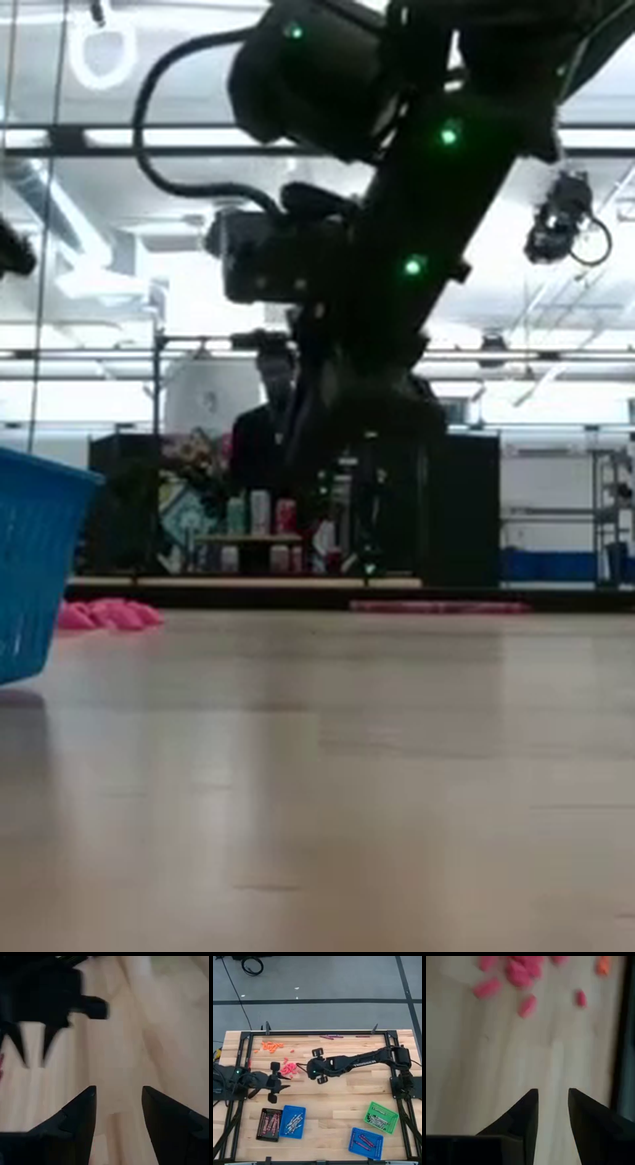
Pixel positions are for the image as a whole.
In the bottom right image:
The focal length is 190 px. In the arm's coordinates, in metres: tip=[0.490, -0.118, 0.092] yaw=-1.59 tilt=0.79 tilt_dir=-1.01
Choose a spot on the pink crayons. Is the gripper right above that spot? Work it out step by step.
Pink crayons: at (517, 977)
Spot straight below the gripper: (483, 1083)
Error right in the image ≈ 0.029 m
Error up in the image ≈ 0.110 m
Image right, in the arm's axes = (cos(yaw), sin(yaw)) = (cos(-1.59), sin(-1.59)) = (-0.019, -1.000)
Image up, in the arm's axes = (-sin(yaw), cos(yaw)) = (1.000, -0.019)
Move = error right × image right + error up × image up = 0.029 × (-0.019, -1.000) + 0.110 × (1.000, -0.019) = (0.109, -0.031) m
New position = tip + move = (0.490, -0.118) + (0.109, -0.031) = (0.599, -0.149) m
Length of the move = √(0.109² + (-0.031)²) = 0.113 m
Lined up (within 0.02 m)? 0.113 ≥ 0.02, so no
